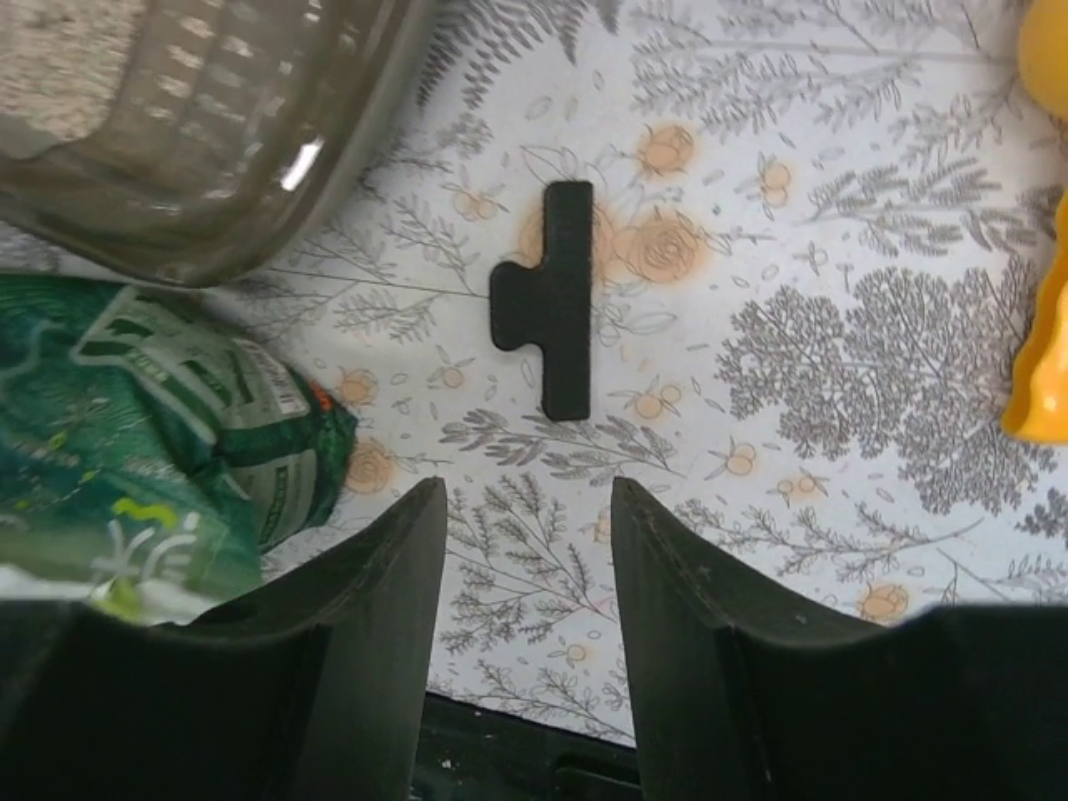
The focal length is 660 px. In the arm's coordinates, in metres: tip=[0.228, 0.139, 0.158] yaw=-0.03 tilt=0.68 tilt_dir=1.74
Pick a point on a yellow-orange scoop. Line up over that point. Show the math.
Yellow-orange scoop: at (1037, 416)
Going straight down, the gripper lands at: (586, 386)
Error right in the image: about 0.172 m
Error up in the image: about -0.005 m
Image right, in the arm's axes = (cos(yaw), sin(yaw)) = (cos(-0.03), sin(-0.03)) = (1.000, -0.030)
Image up, in the arm's axes = (-sin(yaw), cos(yaw)) = (0.030, 1.000)
Move = error right * image right + error up * image up = 0.172 * (1.000, -0.030) + (-0.005) * (0.030, 1.000) = (0.172, -0.010) m
New position = tip + move = (0.228, 0.139) + (0.172, -0.010) = (0.400, 0.129) m
Length of the move = sqrt(0.172^2 + (-0.010)^2) = 0.172 m
Lined up before the move (within 0.02 m)? 0.172 >= 0.02, so no
